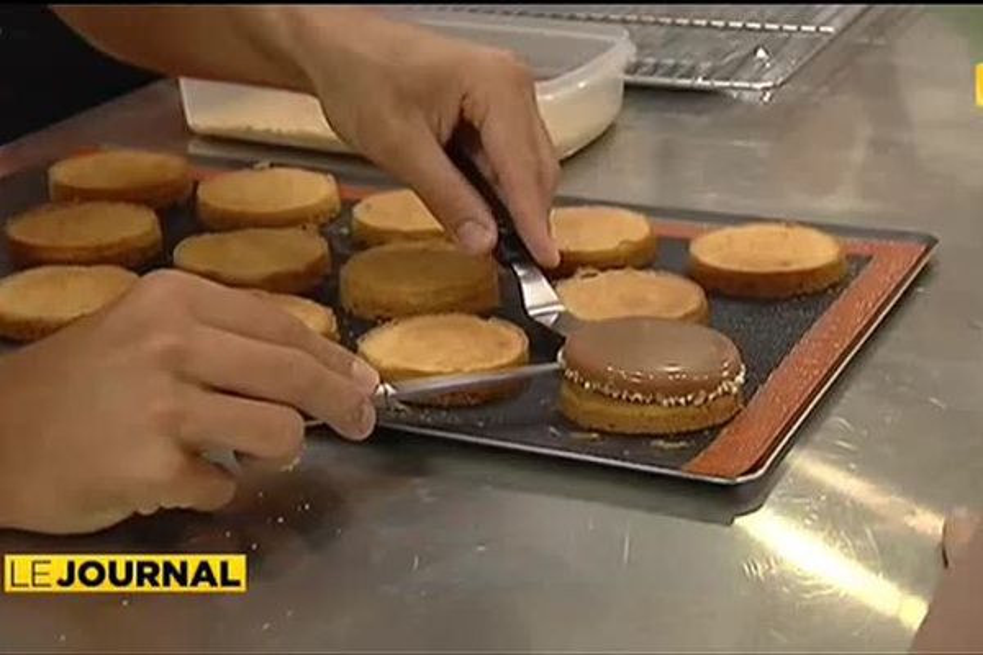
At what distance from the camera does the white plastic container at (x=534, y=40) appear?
about 71.2 inches
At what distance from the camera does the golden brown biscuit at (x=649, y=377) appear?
about 50.7 inches
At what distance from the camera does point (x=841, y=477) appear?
about 50.1 inches
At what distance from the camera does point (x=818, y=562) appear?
about 47.5 inches
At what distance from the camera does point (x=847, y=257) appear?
about 58.6 inches
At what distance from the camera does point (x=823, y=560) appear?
about 47.6 inches
